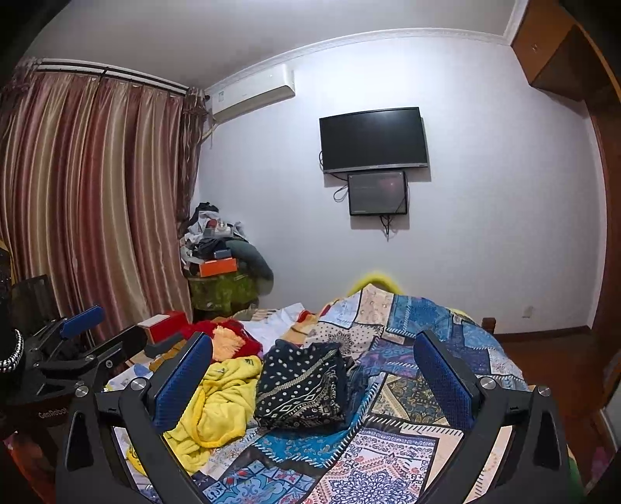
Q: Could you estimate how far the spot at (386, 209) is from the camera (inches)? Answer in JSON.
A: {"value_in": 58.8}
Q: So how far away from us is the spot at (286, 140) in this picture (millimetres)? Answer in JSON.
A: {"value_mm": 1746}
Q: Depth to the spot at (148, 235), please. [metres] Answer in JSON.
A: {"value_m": 1.589}
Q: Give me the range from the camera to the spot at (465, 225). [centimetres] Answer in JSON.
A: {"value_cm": 135.8}
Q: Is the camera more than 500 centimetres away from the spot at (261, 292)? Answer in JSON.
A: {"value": false}
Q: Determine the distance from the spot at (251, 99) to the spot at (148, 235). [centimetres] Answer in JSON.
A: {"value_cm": 144.0}
